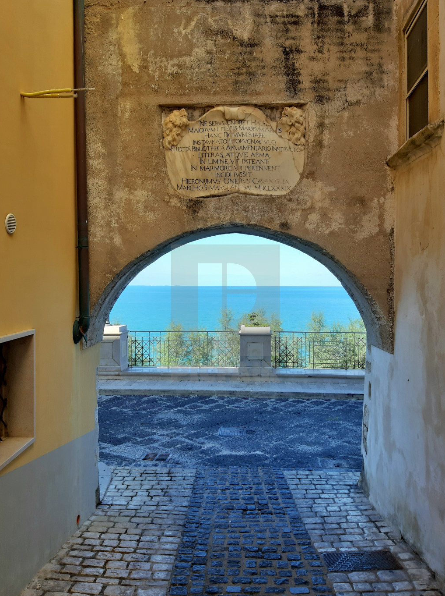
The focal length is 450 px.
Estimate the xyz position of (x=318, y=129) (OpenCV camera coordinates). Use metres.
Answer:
(1.00, -1.76, 4.70)

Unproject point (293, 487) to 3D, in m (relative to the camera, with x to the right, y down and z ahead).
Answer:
(0.85, 2.27, 5.46)

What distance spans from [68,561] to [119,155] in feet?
12.5

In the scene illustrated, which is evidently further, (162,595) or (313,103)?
(313,103)

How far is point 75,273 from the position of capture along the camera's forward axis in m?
4.60

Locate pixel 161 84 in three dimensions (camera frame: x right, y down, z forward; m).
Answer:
(-0.64, -2.25, 4.75)

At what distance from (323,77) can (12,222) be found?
345 cm

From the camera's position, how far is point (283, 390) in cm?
966

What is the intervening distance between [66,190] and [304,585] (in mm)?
3992

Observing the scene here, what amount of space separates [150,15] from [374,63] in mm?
2413

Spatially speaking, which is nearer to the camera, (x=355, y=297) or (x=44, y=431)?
(x=44, y=431)

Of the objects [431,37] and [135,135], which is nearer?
[431,37]

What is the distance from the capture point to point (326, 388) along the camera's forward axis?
32.2ft

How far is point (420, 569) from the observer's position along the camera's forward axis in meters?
3.59

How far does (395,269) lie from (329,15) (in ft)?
9.00

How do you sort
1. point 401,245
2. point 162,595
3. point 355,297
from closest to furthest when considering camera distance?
1. point 162,595
2. point 401,245
3. point 355,297

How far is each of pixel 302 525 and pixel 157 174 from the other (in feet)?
12.7

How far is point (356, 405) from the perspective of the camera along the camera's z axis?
30.1ft

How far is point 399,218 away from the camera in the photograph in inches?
179

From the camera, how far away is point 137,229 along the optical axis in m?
4.75

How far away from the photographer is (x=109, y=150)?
15.6ft

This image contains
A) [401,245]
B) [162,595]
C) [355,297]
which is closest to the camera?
[162,595]

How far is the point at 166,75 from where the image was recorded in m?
4.75
